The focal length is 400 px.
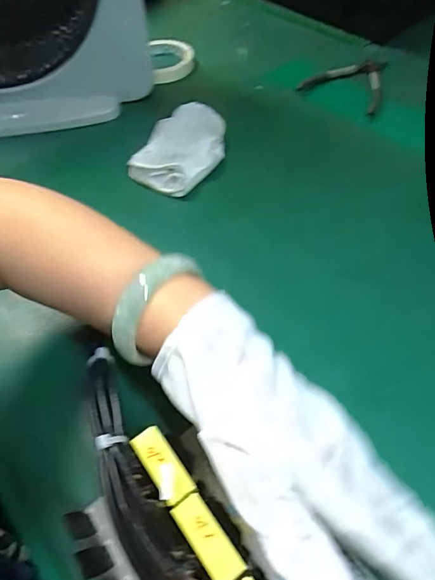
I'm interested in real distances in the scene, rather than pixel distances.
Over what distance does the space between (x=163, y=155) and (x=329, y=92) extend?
248 millimetres

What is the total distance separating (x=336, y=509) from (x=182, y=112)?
0.447 metres

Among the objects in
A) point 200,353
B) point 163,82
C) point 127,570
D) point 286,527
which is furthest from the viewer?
point 163,82

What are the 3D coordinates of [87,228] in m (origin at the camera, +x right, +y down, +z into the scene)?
(-0.079, -0.037, 0.243)

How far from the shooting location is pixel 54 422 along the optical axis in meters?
0.317

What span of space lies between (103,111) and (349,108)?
31.3 cm

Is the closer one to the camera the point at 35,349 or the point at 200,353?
the point at 200,353

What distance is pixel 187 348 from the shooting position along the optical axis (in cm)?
19.9

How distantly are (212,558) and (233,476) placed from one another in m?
0.066

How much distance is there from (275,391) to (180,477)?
8.5cm

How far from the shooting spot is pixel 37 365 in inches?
13.53

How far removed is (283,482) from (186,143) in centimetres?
38.7

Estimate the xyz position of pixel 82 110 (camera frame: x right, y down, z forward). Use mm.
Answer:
(-172, -228, 510)

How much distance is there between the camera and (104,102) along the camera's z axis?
1.677 feet

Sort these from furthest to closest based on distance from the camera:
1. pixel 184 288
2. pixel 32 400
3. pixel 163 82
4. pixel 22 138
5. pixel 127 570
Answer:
1. pixel 163 82
2. pixel 22 138
3. pixel 32 400
4. pixel 127 570
5. pixel 184 288

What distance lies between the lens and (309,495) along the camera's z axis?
17.1 cm

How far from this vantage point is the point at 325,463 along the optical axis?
17.5 cm

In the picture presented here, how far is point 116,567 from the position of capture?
248 mm

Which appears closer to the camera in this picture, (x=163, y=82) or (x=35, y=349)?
(x=35, y=349)

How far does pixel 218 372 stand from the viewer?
19.5 cm

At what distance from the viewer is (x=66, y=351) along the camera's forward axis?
0.344m

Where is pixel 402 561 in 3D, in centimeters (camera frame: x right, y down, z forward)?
(7.9, 11.6, 17.1)

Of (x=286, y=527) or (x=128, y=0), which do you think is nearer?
(x=286, y=527)
